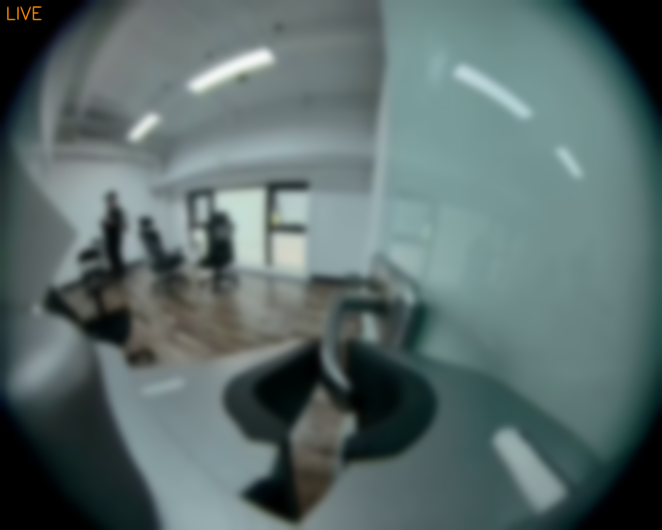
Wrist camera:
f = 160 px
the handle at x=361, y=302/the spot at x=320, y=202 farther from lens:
the spot at x=320, y=202
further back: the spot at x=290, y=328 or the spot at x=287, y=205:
the spot at x=287, y=205
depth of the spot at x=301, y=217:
2.80 m
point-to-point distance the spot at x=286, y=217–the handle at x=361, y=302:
2.98 m
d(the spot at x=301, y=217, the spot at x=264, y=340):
2.14 m
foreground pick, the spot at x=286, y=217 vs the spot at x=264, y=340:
the spot at x=264, y=340
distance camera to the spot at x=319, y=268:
2.75 m
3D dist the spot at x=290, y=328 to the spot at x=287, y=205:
2.19 m
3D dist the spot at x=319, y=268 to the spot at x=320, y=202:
1.13 m
